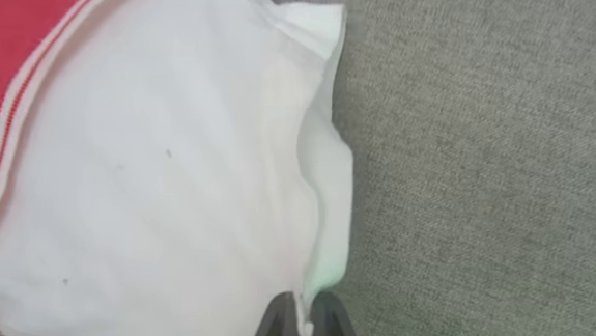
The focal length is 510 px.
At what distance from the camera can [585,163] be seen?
0.152 metres

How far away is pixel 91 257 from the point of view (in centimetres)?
13.9

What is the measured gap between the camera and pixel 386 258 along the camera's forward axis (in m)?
0.153

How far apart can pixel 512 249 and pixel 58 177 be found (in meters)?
0.133

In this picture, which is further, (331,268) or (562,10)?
(562,10)

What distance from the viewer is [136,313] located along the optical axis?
13.4 centimetres

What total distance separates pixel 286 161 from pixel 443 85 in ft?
0.207

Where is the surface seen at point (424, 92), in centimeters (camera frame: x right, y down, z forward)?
(4.0, -2.3, 16.6)

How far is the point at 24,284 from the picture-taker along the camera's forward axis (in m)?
0.143

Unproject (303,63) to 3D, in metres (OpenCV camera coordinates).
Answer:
(0.001, -0.029, 0.147)

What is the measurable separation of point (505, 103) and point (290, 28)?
0.070m

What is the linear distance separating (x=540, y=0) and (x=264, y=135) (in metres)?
0.104

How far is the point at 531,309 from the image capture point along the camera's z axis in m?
0.143

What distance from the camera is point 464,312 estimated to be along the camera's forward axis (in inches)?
5.73

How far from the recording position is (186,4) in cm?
16.0

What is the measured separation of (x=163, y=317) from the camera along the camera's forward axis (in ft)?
0.434

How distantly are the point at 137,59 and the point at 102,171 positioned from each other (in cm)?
3.5

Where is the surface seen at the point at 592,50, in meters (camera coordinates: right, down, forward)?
(0.092, -0.036, 0.163)

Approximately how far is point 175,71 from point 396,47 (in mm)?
71

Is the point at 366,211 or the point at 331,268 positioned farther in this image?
the point at 366,211
